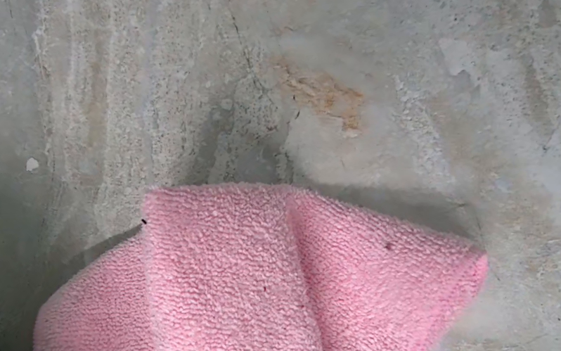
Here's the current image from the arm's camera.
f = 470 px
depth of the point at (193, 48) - 26.3cm
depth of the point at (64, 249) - 25.0cm
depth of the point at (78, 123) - 26.4cm
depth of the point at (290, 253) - 20.6cm
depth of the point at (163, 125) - 25.6cm
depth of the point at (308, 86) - 25.1cm
